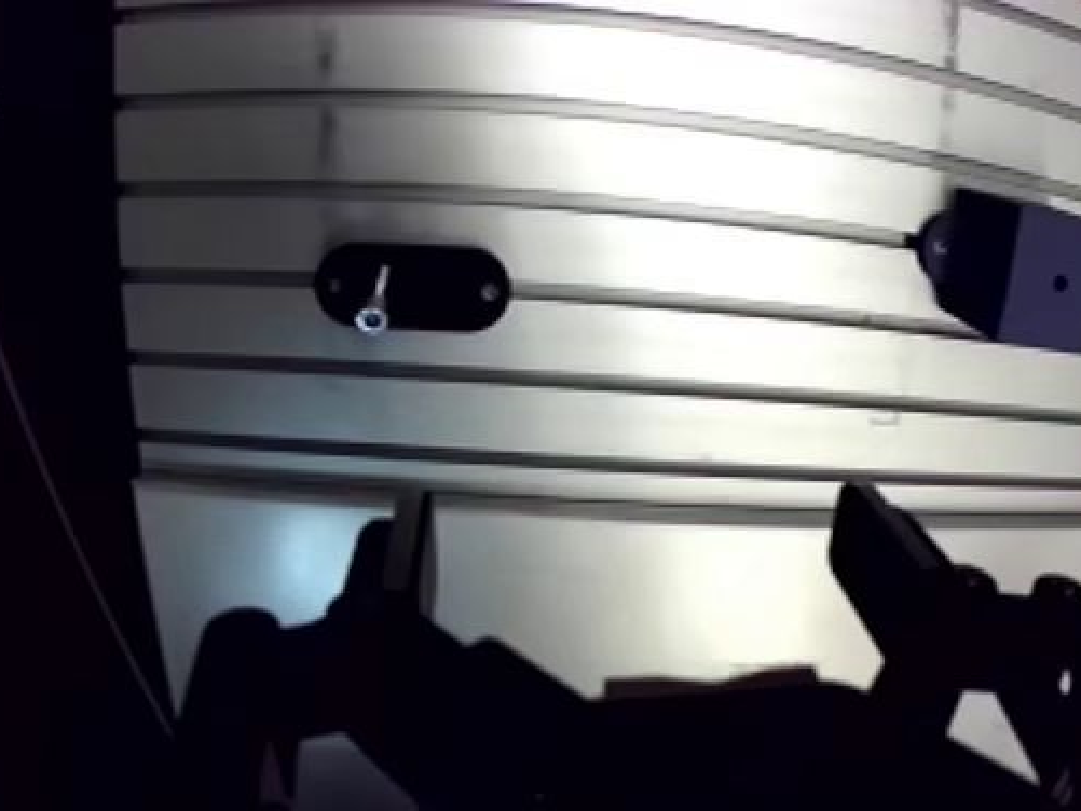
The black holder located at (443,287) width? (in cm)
5 centimetres

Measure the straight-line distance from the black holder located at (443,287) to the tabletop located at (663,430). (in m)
0.15 metres

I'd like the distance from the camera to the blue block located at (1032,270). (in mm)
361 millimetres

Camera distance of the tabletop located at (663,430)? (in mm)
474 millimetres

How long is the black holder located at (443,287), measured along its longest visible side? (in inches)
4 inches

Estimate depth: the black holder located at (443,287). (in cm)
43 centimetres

